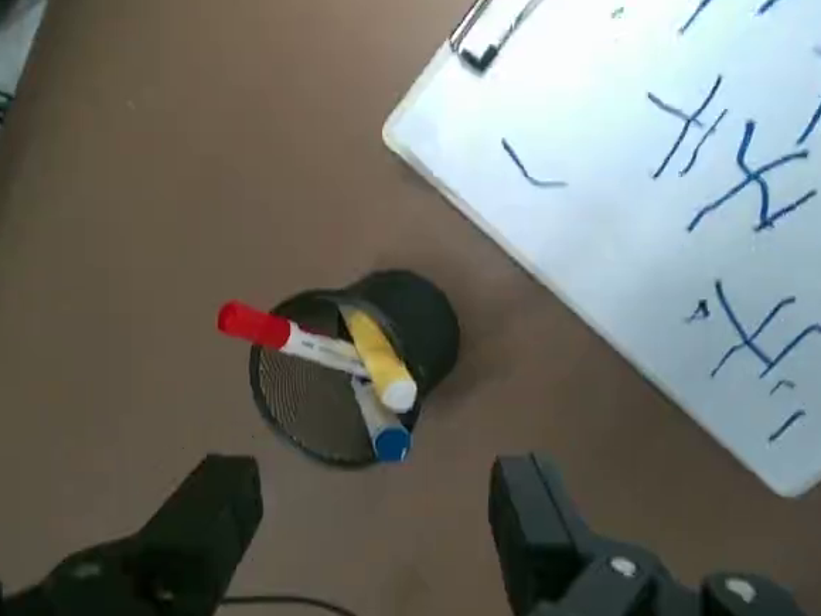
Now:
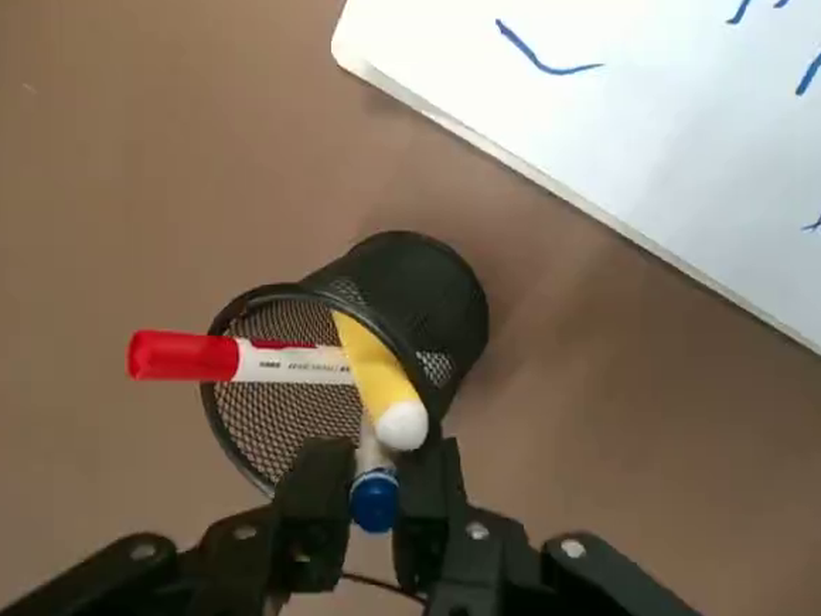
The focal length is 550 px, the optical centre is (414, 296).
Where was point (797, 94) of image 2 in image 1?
[687, 230]
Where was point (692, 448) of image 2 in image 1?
[591, 469]
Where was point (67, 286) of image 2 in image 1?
[117, 263]
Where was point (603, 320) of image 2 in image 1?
[541, 363]
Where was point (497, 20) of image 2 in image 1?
[503, 139]
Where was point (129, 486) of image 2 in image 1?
[123, 443]
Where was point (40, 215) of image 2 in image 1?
[111, 202]
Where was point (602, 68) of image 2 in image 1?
[566, 187]
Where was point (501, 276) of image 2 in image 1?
[473, 318]
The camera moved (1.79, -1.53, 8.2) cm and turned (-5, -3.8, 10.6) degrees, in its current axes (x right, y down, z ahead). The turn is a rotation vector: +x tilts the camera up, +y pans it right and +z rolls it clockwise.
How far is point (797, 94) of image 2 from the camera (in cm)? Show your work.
Match in image 1: (687, 230)
Lens distortion: small
Corrected for the turn = (687, 230) rotated by (5, 3.8, -10.6) degrees = (717, 122)
Parallax in x = 717 - 797 = -80 px
Pixels from centre = 717 - 414 = 303 px
Depth = (focal length · move right - pixels from centre · move ahead) / parallax = (550 · 1.79 - 303 · 8.2) / (-80) = (984.5 - 2484.6) / (-80) = -1500.1 / (-80) = 18.8 cm
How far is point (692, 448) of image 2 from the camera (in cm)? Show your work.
Match in image 1: (591, 469)
Lens distortion: small
Corrected for the turn = (591, 469) rotated by (5, 3.8, -10.6) degrees = (653, 383)
Parallax in y = 383 - 448 = -65 px
Pixels from centre = 383 - 296 = 87 px
Depth = (focal length · move down - pixels from centre · move ahead) / parallax = (550 · (-1.53) - 87 · 8.2) / (-65) = (-841.5 - 713.4) / (-65) = -1554.9 / (-65) = 23.9 cm
